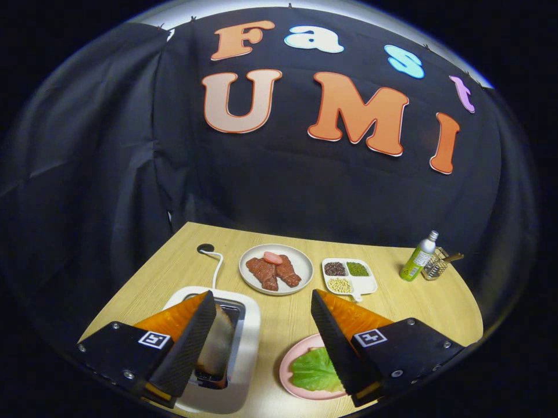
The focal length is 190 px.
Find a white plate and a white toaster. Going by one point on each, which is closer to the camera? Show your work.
White plate: at (251, 278), depth: about 44.6 cm
White toaster: at (248, 339), depth: about 15.9 cm
Compare the depths: 15.9 < 44.6
Closer: white toaster
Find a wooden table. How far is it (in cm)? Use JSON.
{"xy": [410, 301], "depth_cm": 36.0}
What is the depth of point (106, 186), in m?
0.54
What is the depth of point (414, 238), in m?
0.66
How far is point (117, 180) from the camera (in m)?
0.57
